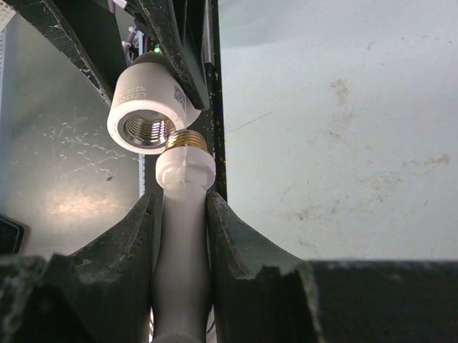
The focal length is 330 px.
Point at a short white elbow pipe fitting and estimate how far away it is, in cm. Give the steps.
Location: (152, 109)
Edges: (114, 140), (175, 80)
Apparent size = sqrt((175 - 114)^2 + (140 - 80)^2) = 86 px
Real size: about 4.2 cm
Distance from the camera = focal length * real size / apparent size = 330 * 4.2 / 86 = 16.1 cm
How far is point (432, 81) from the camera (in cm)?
40.4
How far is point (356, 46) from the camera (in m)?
0.44
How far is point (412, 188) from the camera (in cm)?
39.7
